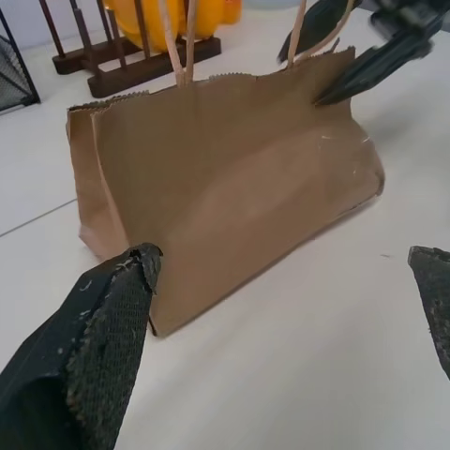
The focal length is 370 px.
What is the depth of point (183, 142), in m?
0.195
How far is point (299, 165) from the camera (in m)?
0.257
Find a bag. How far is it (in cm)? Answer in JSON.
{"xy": [222, 169], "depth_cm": 22.2}
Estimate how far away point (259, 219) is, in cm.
24.2
